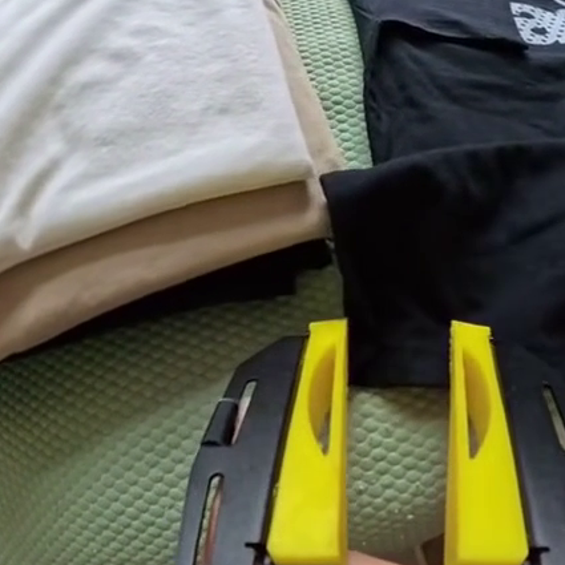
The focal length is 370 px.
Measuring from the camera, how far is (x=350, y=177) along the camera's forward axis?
18.6 cm

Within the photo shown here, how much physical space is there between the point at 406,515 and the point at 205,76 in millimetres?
268

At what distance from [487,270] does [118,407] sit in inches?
9.21

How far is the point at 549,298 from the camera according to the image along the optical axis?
0.178 meters

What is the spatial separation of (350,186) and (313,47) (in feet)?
0.559

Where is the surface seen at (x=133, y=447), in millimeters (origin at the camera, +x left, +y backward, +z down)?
(90, -198, 88)

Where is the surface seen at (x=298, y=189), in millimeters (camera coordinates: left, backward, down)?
(-7, -190, -47)

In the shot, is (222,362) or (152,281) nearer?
(152,281)

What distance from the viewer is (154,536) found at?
188 mm

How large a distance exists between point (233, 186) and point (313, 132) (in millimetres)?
57

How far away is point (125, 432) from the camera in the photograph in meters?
0.201

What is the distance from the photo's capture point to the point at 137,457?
0.645ft

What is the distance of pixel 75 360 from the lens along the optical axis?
21.9 cm

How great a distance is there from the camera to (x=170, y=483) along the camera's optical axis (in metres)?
0.192

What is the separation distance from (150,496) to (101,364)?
0.264 feet

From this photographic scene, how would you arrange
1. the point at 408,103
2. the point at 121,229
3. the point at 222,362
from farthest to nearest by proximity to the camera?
the point at 408,103 → the point at 222,362 → the point at 121,229

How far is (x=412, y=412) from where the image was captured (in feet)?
0.616

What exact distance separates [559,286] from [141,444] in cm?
26.0

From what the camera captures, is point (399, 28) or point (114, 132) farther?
point (399, 28)

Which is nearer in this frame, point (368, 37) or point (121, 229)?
point (121, 229)

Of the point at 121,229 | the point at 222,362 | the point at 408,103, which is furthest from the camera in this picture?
the point at 408,103

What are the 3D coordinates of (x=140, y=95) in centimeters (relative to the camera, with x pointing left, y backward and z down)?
(7.9, -18.5, -9.7)

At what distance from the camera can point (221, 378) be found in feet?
0.678
